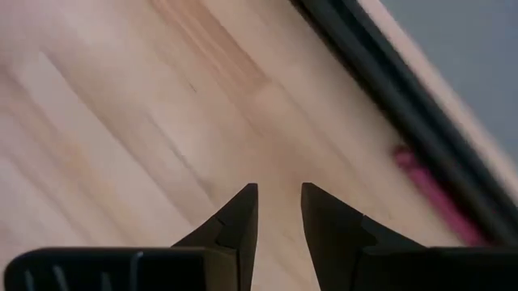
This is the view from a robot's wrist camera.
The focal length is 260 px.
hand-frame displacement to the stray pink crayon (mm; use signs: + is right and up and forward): (106, -38, 30)
